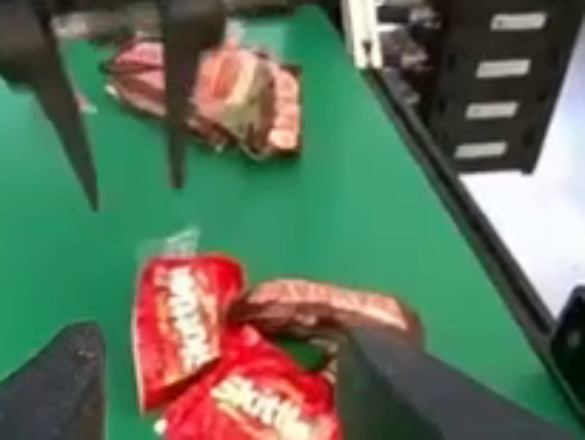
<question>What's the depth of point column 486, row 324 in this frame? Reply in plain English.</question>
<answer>I'd say 49.2 cm.</answer>
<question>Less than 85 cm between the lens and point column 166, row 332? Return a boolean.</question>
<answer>True</answer>
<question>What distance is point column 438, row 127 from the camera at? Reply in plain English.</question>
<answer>Looks like 85.9 cm.</answer>
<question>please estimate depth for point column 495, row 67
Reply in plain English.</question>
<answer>It's roughly 83.3 cm from the lens.</answer>
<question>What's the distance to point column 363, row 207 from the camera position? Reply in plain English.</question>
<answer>Maybe 55.7 cm.</answer>
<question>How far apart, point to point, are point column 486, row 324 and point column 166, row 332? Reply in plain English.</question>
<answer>Roughly 16.7 cm.</answer>
